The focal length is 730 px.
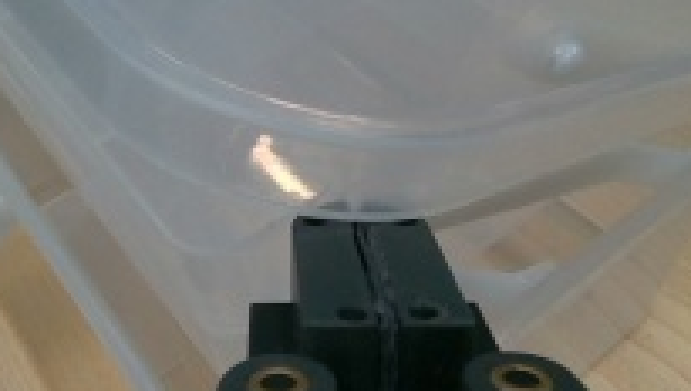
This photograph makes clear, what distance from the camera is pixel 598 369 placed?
25.6 cm

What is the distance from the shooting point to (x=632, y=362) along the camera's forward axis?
25.8 centimetres

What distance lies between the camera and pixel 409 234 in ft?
0.331

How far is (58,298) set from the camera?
0.286 meters

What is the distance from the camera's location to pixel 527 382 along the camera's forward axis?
72 mm

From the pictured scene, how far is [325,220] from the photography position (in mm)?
109

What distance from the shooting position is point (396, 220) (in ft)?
0.351
